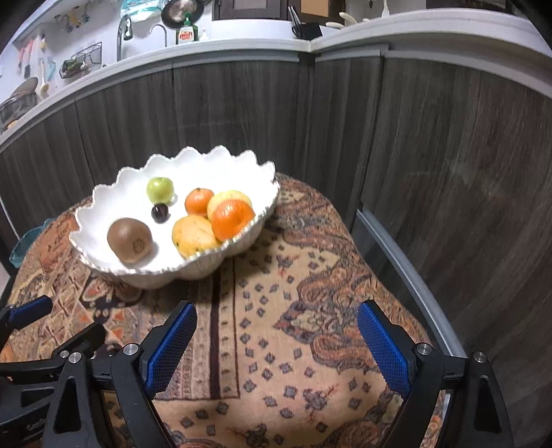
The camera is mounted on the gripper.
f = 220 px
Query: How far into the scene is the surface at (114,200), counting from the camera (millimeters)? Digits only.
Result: 288
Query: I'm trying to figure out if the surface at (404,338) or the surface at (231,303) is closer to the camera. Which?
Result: surface at (404,338)
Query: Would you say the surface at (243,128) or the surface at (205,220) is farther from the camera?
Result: surface at (243,128)
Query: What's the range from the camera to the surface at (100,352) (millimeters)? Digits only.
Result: 140
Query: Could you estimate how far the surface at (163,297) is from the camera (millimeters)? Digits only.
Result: 203
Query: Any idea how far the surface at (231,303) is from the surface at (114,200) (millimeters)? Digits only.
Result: 259
